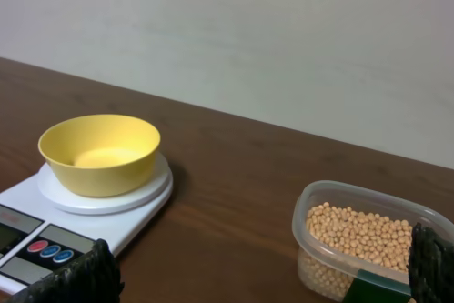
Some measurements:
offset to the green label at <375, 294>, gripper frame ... 9.7 cm to the right / 12.5 cm down / 9.9 cm forward
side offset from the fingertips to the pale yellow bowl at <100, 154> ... 19.0 cm to the left
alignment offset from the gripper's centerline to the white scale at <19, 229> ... 22.3 cm to the left / 10.4 cm down
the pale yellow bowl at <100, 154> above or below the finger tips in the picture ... above
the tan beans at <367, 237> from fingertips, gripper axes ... 11.2 cm to the right / 11.9 cm down / 16.4 cm forward
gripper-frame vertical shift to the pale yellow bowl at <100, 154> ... 7.1 cm down
